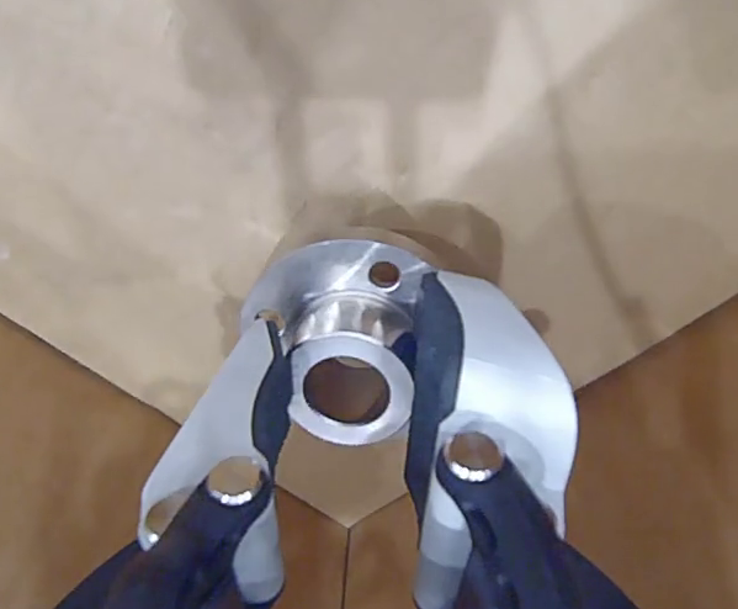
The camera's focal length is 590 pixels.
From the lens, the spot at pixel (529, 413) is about 0.09 metres away.
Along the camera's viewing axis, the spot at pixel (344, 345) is 0.12 metres out.
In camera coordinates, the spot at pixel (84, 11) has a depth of 0.12 metres.
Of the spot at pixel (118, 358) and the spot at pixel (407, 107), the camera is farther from the spot at pixel (118, 358).
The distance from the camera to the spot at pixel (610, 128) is 0.13 metres.
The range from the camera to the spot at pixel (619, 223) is 0.14 metres.
